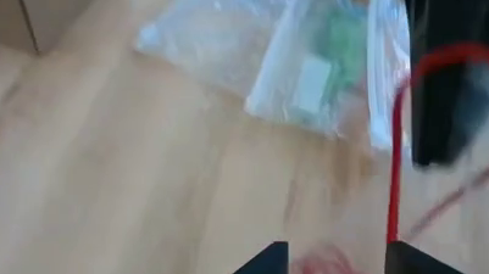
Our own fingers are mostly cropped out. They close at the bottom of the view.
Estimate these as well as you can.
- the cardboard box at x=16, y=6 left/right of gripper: left
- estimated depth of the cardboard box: 216 mm
